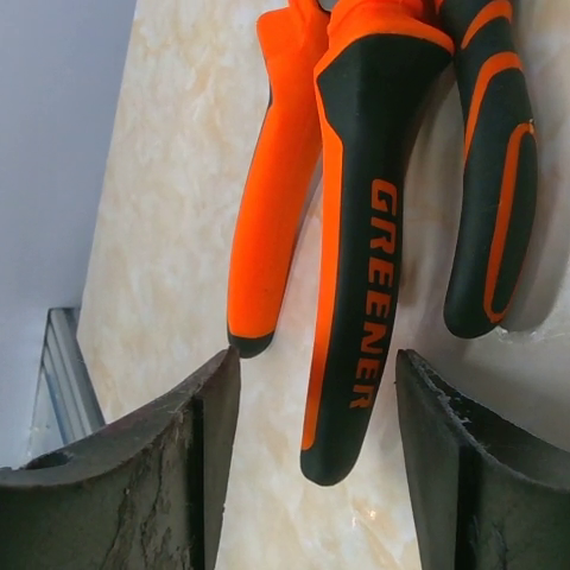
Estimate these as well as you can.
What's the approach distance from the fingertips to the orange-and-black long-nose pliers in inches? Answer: 1.2 in forward.
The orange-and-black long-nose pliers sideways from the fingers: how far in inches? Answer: Close to 0.4 in right.
